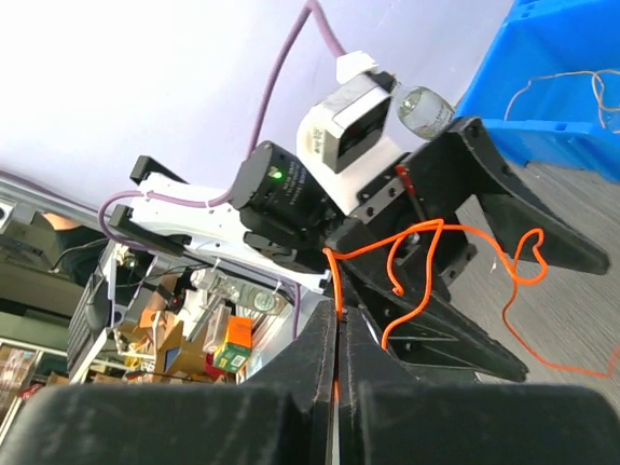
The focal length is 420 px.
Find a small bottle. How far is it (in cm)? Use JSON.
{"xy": [425, 112], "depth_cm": 61.1}
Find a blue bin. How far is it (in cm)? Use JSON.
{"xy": [547, 37], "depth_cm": 50.3}
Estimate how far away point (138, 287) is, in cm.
83.7
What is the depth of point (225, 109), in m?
0.73
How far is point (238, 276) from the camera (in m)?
0.94
